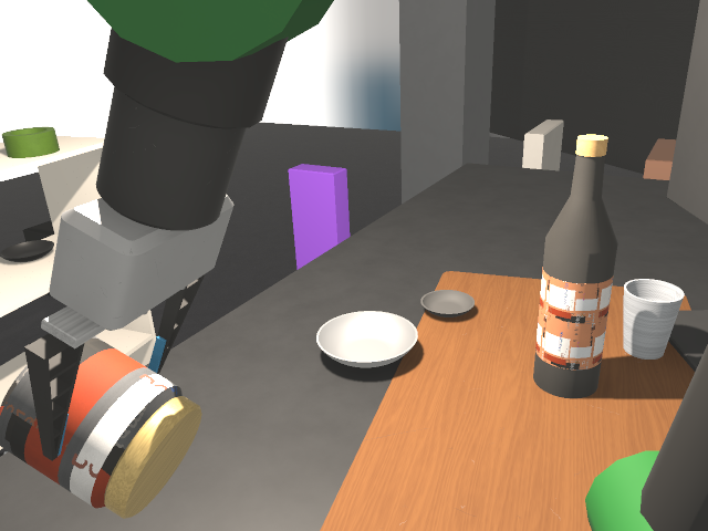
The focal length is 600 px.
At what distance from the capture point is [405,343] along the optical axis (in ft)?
2.669

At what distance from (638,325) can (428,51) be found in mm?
2096

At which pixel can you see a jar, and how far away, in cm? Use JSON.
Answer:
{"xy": [107, 430], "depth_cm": 34.0}

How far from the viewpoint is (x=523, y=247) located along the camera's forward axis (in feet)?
3.769

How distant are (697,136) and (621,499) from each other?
0.672m

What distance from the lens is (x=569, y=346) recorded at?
68.0 cm

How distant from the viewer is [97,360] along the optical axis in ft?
1.203

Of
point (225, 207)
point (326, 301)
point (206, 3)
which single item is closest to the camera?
point (206, 3)

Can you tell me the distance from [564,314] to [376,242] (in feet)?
1.900

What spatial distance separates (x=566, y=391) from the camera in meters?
0.702

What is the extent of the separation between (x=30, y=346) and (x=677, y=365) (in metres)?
0.747

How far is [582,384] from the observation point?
0.698 meters

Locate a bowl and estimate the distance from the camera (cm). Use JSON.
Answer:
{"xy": [366, 339], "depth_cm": 84.6}

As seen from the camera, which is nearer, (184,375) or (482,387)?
(482,387)

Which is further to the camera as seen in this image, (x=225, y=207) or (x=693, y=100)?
(x=693, y=100)

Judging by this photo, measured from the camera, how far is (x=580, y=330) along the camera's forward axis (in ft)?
2.193

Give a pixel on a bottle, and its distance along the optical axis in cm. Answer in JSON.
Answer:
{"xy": [576, 282], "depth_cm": 64.8}

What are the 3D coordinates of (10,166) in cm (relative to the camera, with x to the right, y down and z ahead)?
(-70.8, -20.4, 122.7)

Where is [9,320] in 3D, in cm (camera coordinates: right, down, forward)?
(-140.0, 22.2, 241.9)

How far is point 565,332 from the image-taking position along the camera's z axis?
2.214 ft
